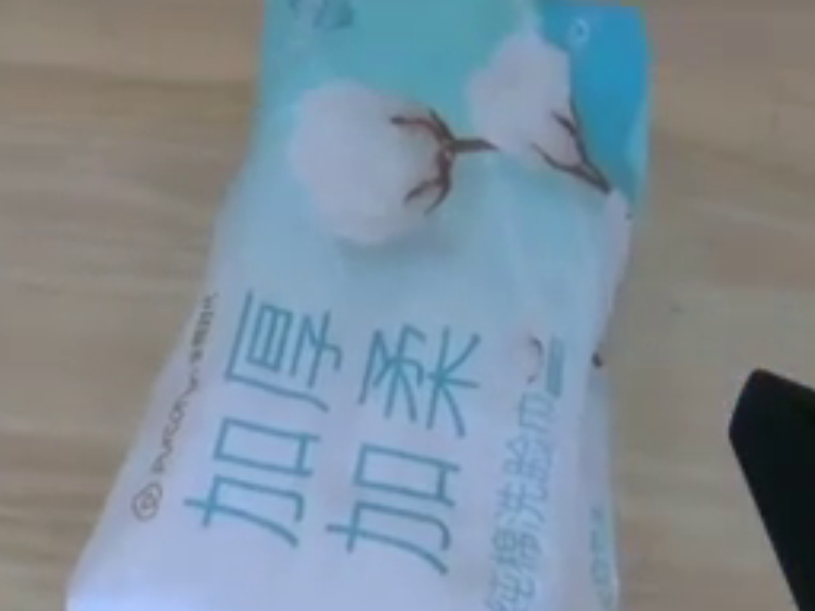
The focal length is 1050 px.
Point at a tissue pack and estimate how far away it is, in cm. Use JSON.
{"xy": [345, 590], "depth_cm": 20.4}
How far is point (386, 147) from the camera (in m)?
0.248
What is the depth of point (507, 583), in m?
0.205
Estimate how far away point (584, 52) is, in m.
0.274
